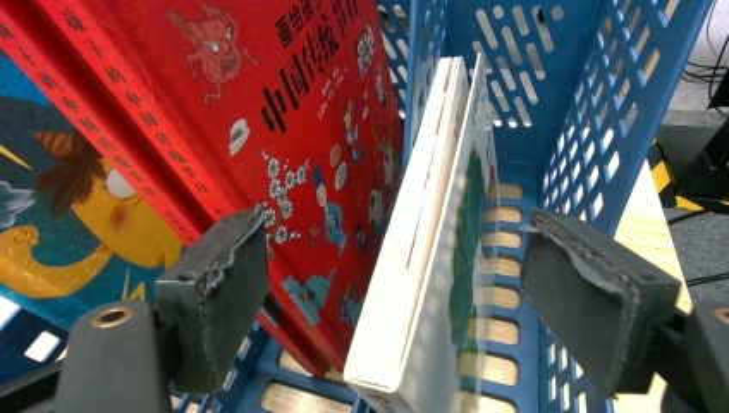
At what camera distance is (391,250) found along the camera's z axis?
0.124m

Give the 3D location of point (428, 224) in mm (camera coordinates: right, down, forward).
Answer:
(23, 6, 129)

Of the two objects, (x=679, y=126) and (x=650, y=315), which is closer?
(x=650, y=315)

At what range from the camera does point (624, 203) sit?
0.448 ft

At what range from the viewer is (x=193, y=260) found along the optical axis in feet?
0.227

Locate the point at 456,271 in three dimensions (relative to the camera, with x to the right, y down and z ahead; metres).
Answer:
(0.036, 0.025, 0.144)

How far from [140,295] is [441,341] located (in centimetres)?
14.4

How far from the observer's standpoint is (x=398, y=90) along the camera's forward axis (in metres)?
0.277

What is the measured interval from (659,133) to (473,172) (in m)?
1.321

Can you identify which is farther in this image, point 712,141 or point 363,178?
point 712,141

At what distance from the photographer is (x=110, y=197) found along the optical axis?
6.51 inches

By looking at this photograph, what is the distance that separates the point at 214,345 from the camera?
0.225 feet

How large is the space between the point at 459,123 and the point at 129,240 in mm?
165

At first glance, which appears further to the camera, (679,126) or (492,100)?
(679,126)

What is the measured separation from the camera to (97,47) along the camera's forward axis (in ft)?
0.252

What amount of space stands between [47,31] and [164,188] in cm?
4.4

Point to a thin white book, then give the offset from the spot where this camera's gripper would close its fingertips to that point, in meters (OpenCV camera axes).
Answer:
(430, 258), offset (0.013, 0.008, 0.006)

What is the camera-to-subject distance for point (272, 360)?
22.8 cm
